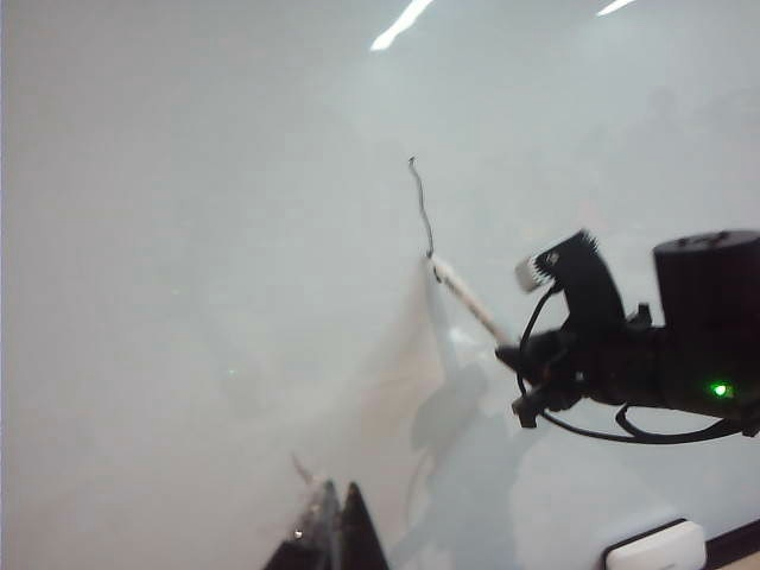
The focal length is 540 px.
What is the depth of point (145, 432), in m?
0.494
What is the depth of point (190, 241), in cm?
48.3
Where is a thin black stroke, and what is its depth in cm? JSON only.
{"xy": [422, 204], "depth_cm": 53.3}
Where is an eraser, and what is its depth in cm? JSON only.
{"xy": [656, 549], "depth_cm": 63.2}
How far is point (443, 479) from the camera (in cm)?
57.8
